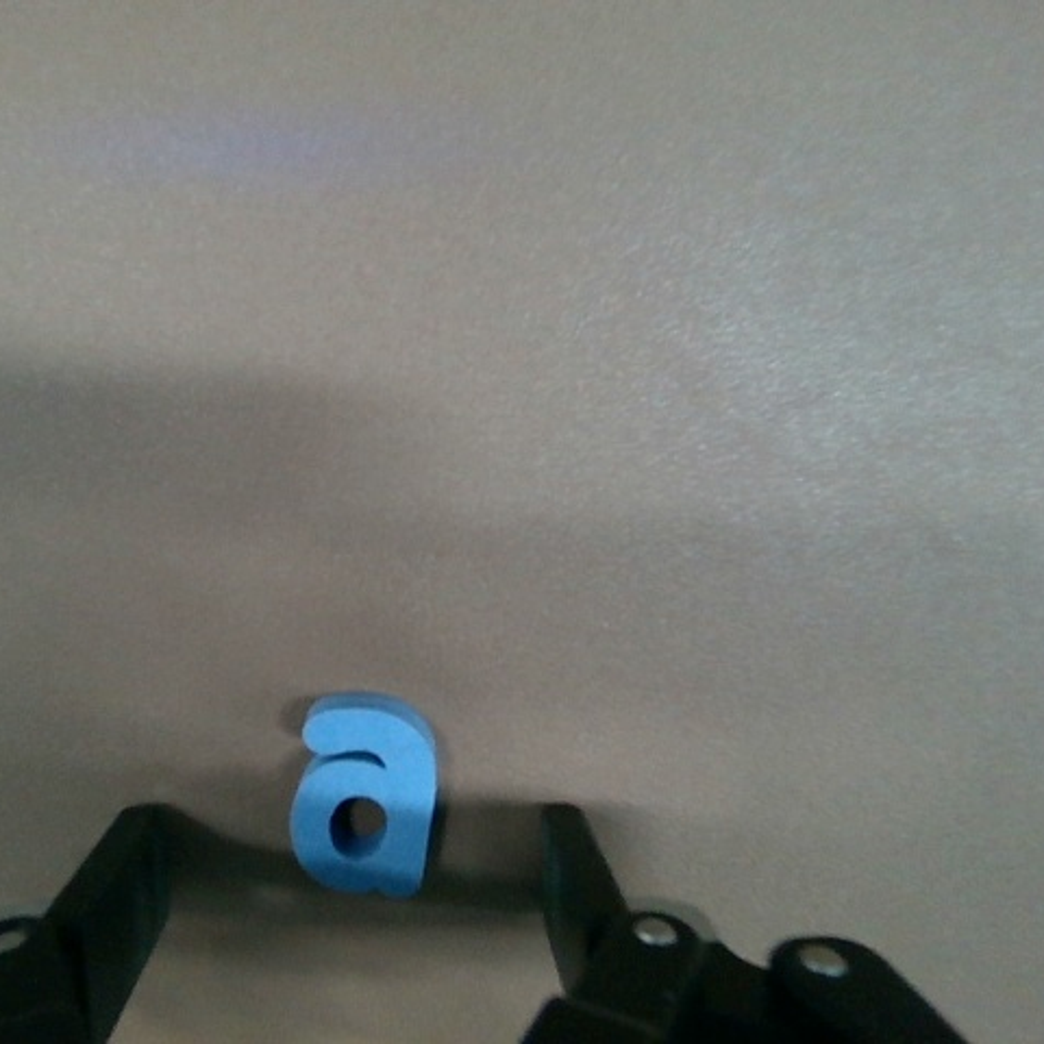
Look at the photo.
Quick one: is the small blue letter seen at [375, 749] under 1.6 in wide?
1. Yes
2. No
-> 1
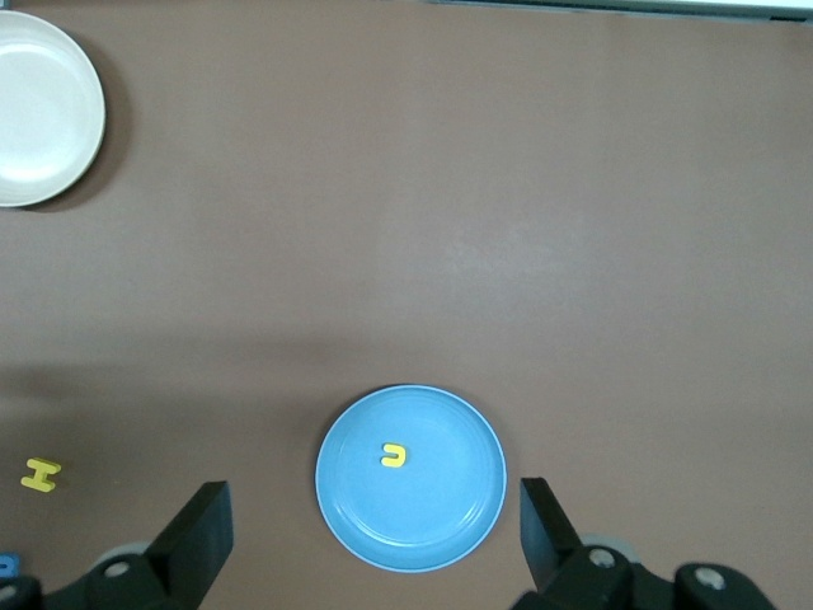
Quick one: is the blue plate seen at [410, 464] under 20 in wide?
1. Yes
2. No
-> 1
